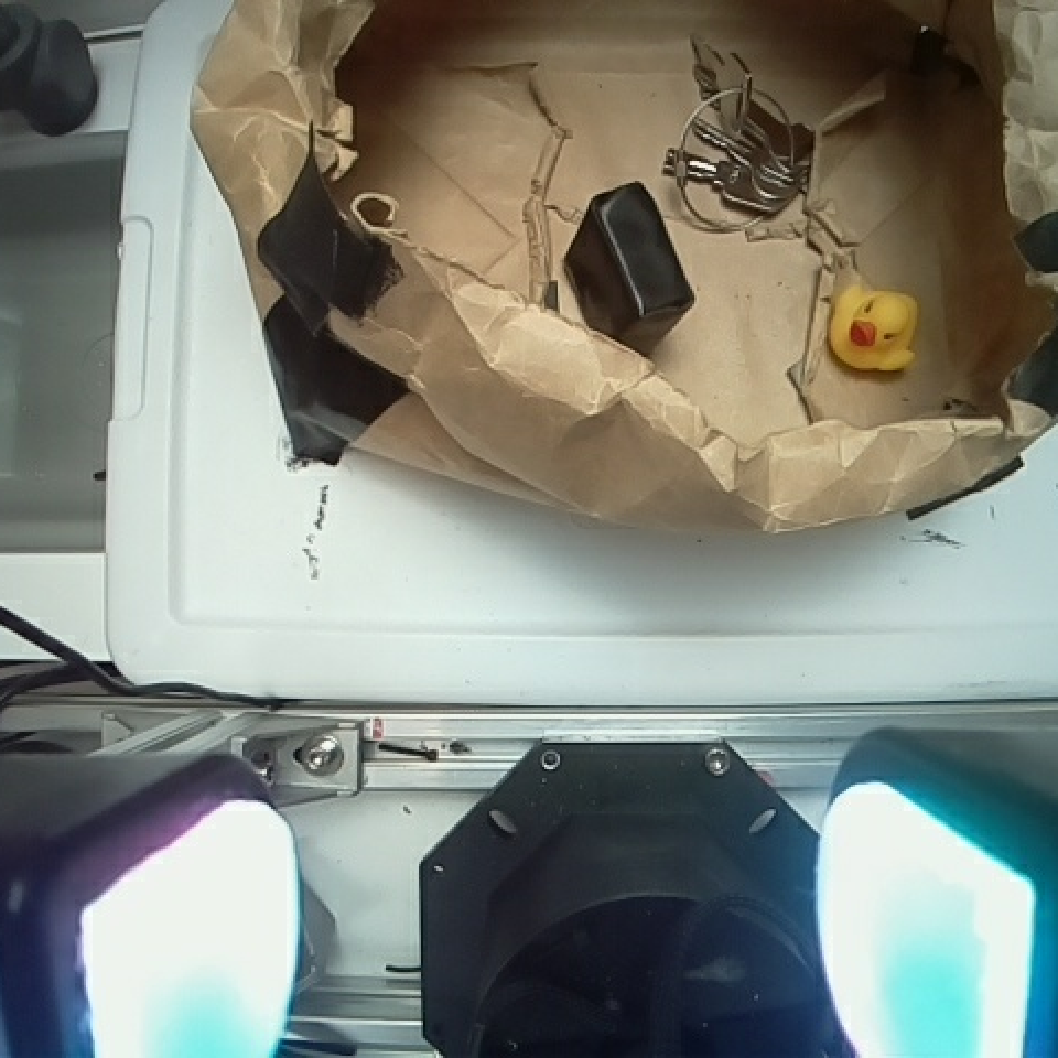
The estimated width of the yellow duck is 1.2 in.
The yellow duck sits 10.2 in from the camera.
